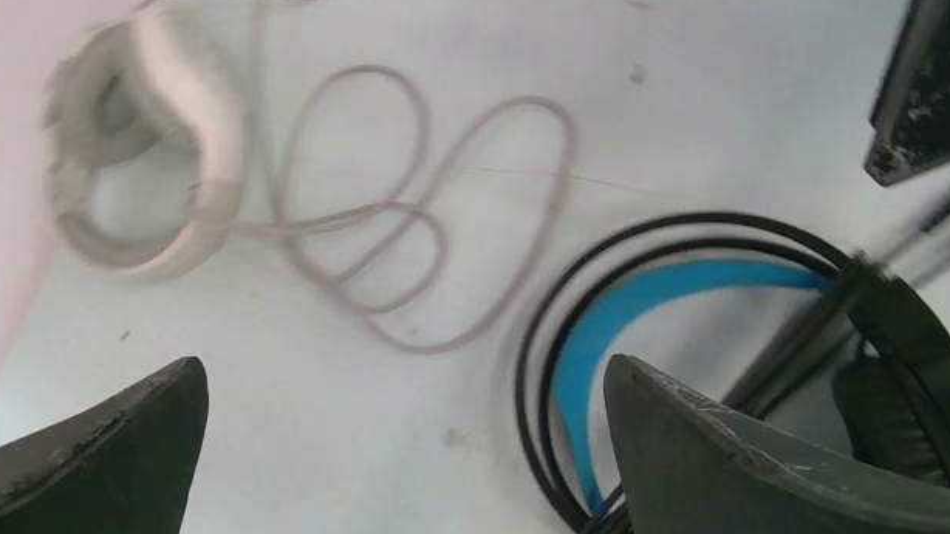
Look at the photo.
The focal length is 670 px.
If the white-grey headphones seen at (141, 89) gets picked up only if it is not farther from the camera than the ear cup seen at (893, 445), does the white-grey headphones seen at (141, 89) get picked up?
A) yes B) no
Answer:
B
For a vector drawn from the ear cup seen at (893, 445) to the white-grey headphones seen at (141, 89) in image coordinates, does its horizontal component point right or left?
A) left B) right
Answer:
A
For a person standing opposite the camera and facing it, which side of the ear cup seen at (893, 445) is the white-grey headphones seen at (141, 89) on from their point of view, right or left?
A) right B) left
Answer:
A
Using a heat-style depth colormap where near is light and far is dark, would the ear cup seen at (893, 445) or the white-grey headphones seen at (141, 89) be the lighter patch? Pick the ear cup seen at (893, 445) or the white-grey headphones seen at (141, 89).
A) the white-grey headphones B) the ear cup
Answer:
B
